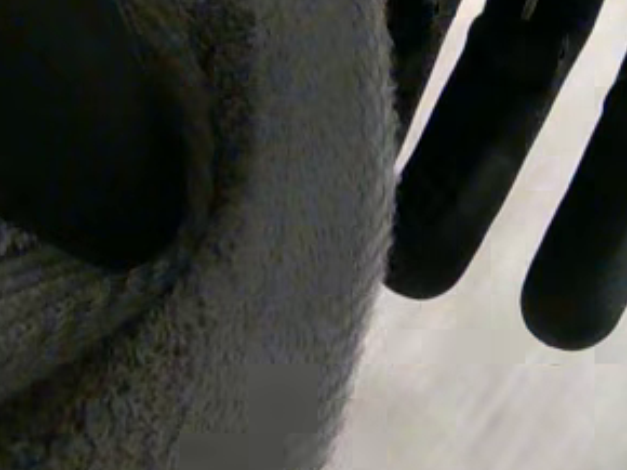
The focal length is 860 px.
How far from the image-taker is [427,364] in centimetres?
56.9

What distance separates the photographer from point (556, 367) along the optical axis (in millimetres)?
590

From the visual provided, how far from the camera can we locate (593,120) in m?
0.704

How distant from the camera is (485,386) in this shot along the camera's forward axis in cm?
57.1

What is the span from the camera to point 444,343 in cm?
57.9

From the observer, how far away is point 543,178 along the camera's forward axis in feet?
2.180

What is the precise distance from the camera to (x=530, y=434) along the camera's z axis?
1.840 feet
